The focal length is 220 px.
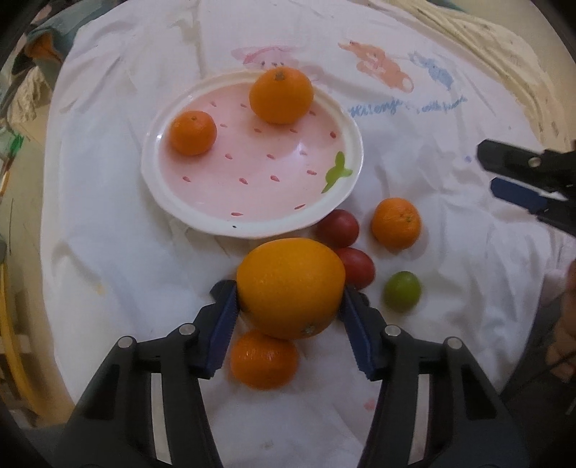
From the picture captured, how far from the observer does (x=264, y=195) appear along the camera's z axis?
18.2 cm

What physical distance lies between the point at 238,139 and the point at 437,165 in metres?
0.226

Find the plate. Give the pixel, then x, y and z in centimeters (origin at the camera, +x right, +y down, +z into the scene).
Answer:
(345, 126), at (5.5, -10.3, 19.6)

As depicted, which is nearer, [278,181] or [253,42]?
[278,181]

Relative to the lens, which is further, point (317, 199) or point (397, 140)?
point (397, 140)

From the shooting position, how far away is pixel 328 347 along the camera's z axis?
145 millimetres

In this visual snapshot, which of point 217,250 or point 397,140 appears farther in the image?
point 397,140

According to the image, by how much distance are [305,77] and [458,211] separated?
0.218m

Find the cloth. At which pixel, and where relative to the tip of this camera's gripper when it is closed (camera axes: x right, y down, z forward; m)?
(413, 151), offset (0.136, -0.121, 0.073)

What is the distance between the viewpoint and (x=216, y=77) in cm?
19.1

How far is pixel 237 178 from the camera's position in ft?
0.606

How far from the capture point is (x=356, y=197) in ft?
0.627

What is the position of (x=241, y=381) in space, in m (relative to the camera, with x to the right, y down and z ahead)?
(-0.029, 0.092, 0.111)

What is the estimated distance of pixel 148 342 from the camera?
6.7 cm

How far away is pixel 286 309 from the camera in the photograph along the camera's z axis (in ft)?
0.317

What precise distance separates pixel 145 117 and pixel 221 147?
10.0cm

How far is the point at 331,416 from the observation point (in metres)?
0.117

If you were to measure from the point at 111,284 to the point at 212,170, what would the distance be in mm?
127

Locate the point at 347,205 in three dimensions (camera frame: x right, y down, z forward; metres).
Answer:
(0.051, -0.022, 0.188)
